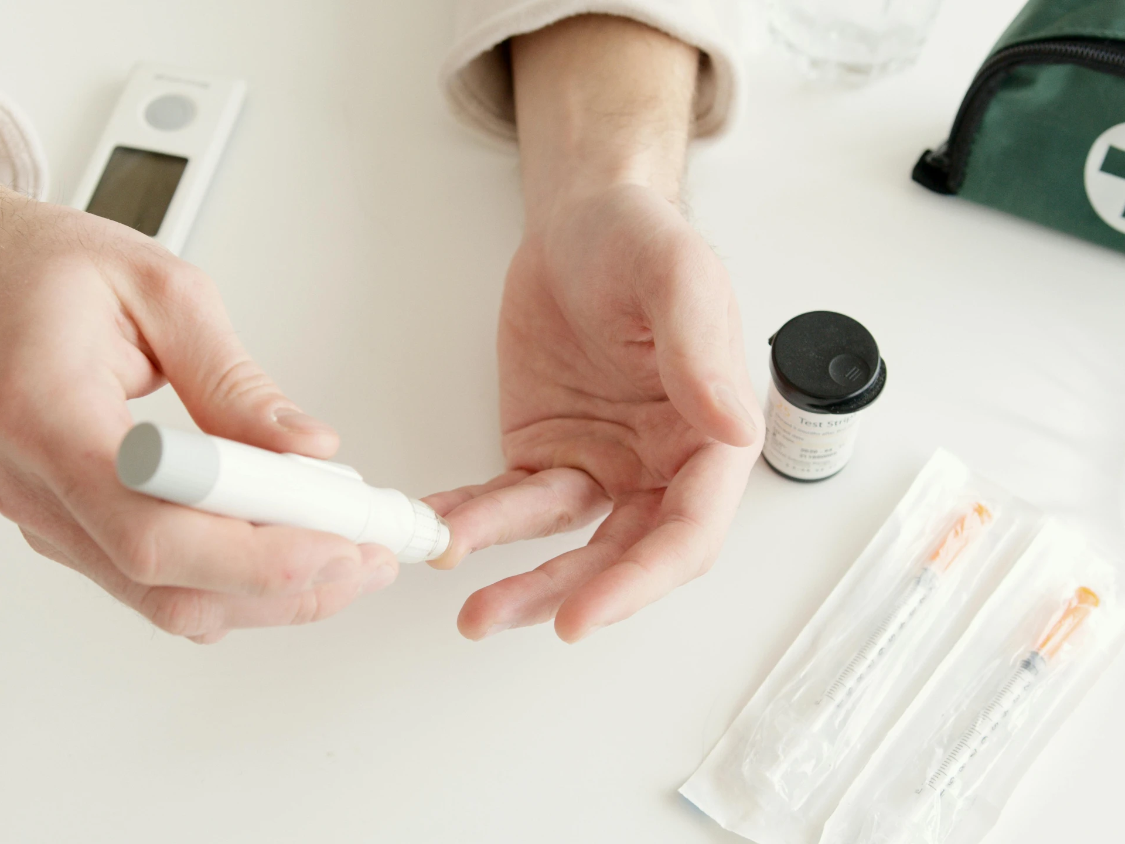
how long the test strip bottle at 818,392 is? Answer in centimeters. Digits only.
4.7
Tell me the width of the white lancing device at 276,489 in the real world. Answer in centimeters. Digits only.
1.4
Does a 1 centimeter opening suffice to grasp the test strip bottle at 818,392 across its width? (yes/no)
No.
